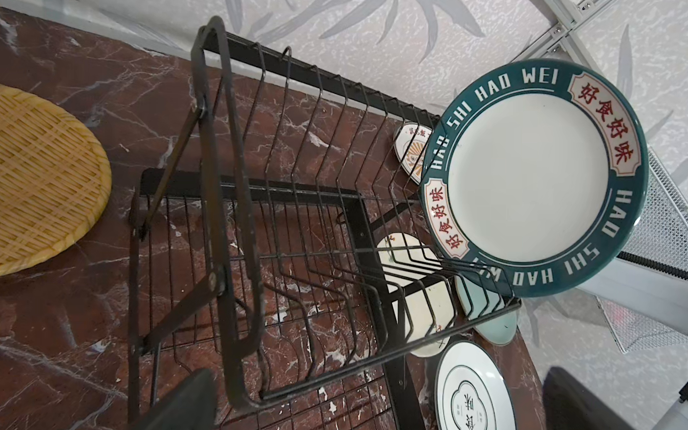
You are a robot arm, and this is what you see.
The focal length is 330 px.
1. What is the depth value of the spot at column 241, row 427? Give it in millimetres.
The spot at column 241, row 427 sits about 359 millimetres away.
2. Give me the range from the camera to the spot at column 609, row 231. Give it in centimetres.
I'd say 23 centimetres.
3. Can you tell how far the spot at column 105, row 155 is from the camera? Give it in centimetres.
37 centimetres or so.
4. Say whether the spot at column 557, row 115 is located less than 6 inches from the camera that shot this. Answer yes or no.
No
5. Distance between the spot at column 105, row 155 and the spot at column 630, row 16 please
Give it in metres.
My estimate is 0.91 metres.
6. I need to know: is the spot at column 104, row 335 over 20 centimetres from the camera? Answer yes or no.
Yes
